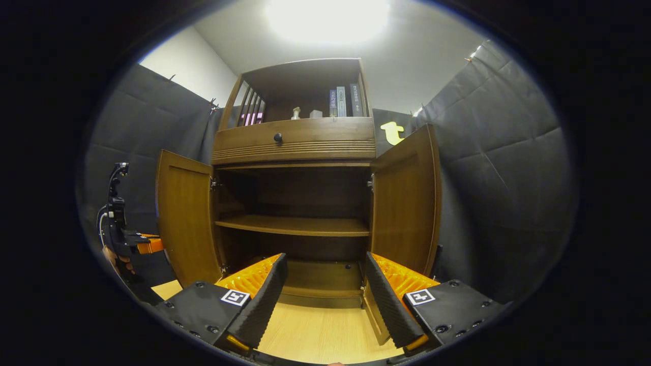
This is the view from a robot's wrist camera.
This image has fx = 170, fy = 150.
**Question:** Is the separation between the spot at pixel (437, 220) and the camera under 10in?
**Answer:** yep

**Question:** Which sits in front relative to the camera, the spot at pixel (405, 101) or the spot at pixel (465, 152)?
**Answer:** the spot at pixel (465, 152)

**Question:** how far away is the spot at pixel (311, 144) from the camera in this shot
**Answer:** approx. 17.8in

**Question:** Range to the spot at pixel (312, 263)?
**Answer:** approx. 28.7in

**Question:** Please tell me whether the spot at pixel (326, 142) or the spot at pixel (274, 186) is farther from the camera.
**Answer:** the spot at pixel (274, 186)

